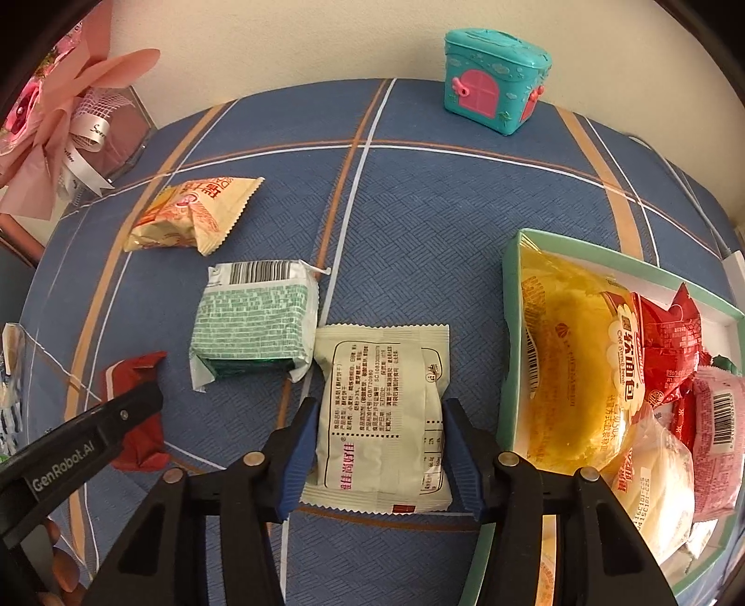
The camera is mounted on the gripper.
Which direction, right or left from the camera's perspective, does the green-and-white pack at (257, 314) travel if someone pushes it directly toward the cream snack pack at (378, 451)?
Right.

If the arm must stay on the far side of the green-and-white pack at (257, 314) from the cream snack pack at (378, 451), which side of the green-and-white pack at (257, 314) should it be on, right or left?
Left.

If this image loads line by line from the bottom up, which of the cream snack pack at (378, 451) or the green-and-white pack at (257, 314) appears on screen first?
The cream snack pack.

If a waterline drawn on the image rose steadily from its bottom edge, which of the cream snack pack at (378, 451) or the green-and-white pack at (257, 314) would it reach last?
The green-and-white pack.

